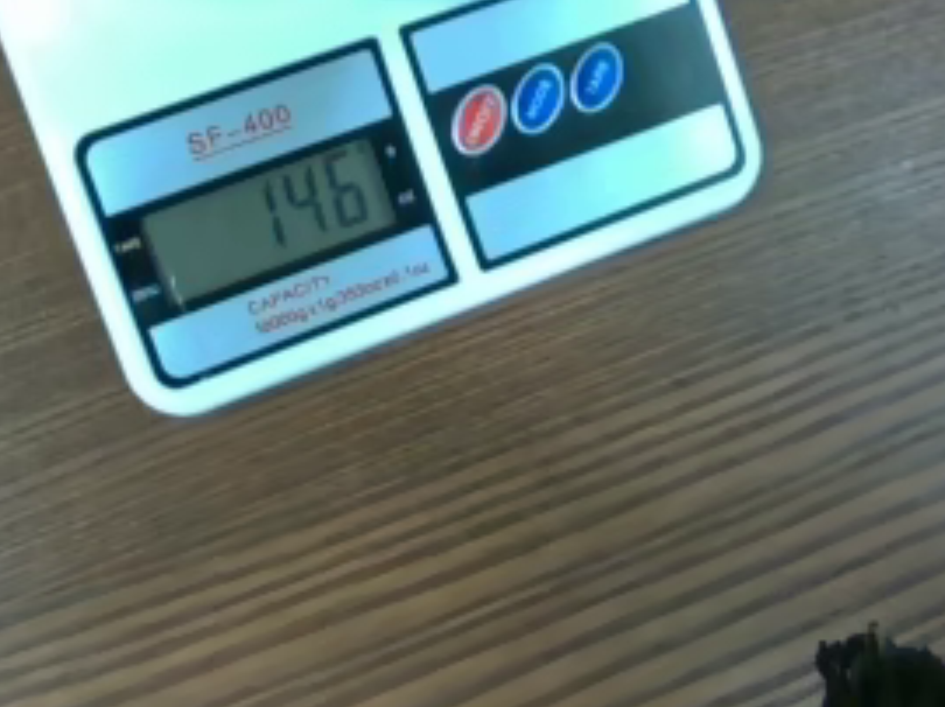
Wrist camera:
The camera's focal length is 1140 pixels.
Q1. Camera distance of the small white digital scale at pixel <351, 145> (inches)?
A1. 9.5 inches.

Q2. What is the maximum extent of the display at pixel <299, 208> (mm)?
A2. 50 millimeters.

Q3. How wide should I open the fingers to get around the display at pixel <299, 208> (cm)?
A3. 2.0 centimeters.

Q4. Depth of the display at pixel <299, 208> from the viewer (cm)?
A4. 24.0 centimeters.

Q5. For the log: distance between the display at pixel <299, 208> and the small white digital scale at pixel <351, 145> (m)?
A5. 0.018 meters.

